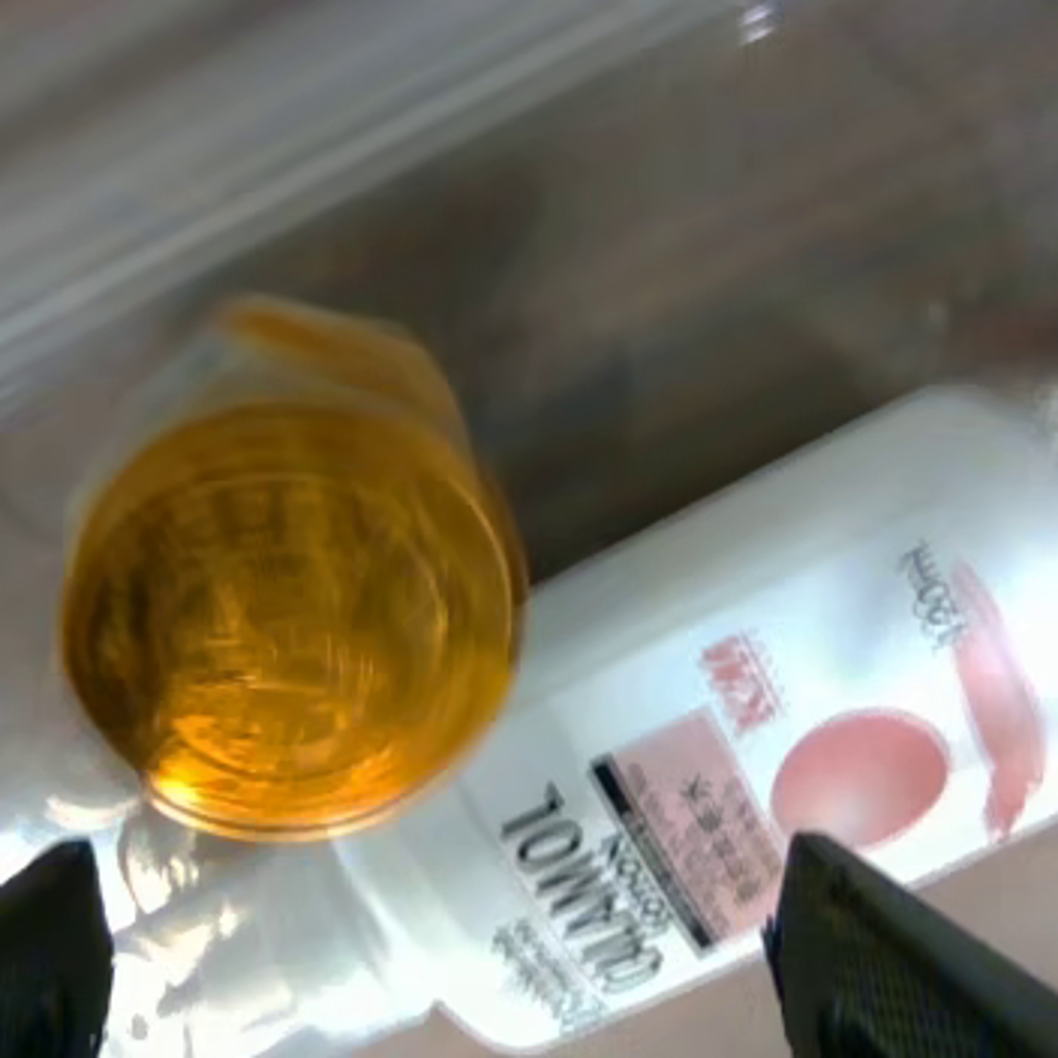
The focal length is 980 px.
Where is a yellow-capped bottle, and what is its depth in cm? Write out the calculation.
Position in the image: (299, 581)
Edge pixels: (124, 464), (494, 715)
Apparent size = √((494 - 124)² + (715 - 464)²) = 447 px
Real size ≈ 3.9 cm
Distance = focal length × real size / apparent size = 980 × 3.9 / 447 = 8.6 cm
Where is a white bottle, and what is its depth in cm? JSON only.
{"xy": [840, 662], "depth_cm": 11.4}
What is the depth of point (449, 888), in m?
0.123
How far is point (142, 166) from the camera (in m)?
0.123
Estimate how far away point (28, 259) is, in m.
0.127
